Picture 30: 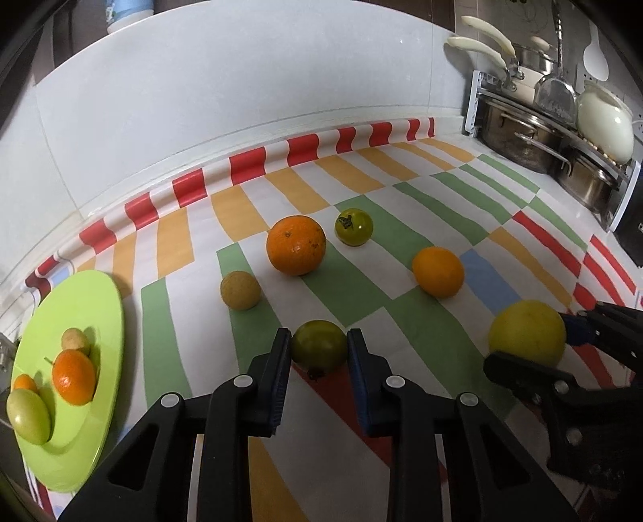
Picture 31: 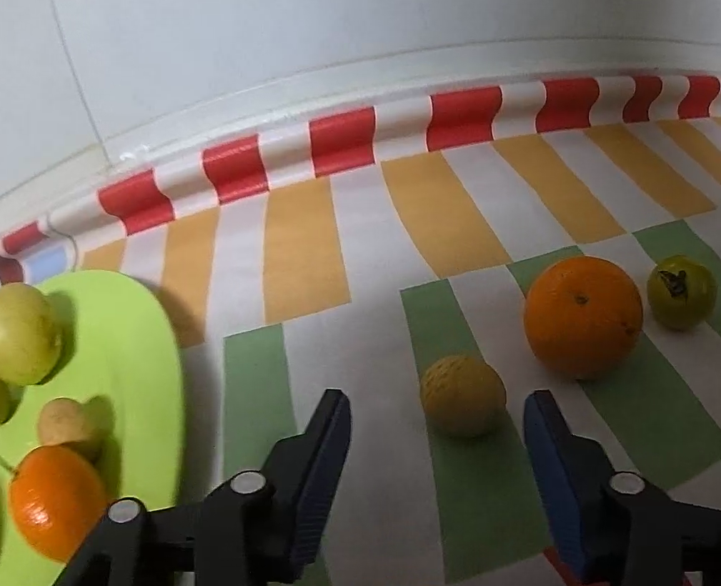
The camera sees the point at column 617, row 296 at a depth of 12.1 centimetres.
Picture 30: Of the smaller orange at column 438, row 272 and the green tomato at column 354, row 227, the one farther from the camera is the green tomato.
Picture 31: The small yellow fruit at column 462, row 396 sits 12.4 centimetres from the camera.
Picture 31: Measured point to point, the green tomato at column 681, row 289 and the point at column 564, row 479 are 10.3 centimetres apart.
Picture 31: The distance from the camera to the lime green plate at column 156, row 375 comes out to 15.4 centimetres.
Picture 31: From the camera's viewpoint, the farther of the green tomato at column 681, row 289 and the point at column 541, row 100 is the point at column 541, row 100.
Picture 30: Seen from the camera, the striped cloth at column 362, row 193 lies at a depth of 24.8 centimetres.
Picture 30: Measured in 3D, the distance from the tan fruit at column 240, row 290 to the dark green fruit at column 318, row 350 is 6.8 centimetres.
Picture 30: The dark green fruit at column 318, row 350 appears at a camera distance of 10.8 centimetres.
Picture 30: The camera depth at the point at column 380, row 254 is 18.7 centimetres.
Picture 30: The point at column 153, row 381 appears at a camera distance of 12.3 centimetres.
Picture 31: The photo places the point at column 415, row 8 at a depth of 21.9 centimetres.
